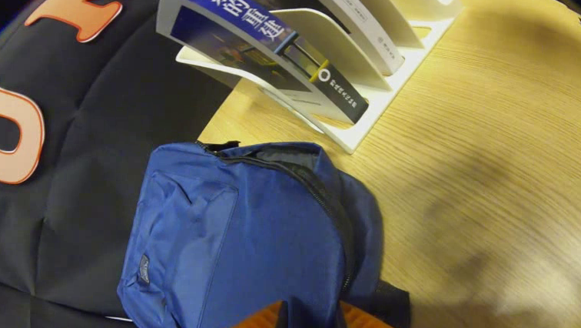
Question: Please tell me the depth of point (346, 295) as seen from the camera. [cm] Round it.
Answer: The depth is 14 cm.

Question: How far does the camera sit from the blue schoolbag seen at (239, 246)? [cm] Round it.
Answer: It's roughly 23 cm from the lens.

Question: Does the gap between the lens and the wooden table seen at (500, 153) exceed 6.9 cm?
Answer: Yes.

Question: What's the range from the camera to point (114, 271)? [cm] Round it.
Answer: Close to 55 cm.

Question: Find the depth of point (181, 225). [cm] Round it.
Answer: 30 cm from the camera.

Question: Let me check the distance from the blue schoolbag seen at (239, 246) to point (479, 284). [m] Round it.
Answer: That's roughly 0.22 m.

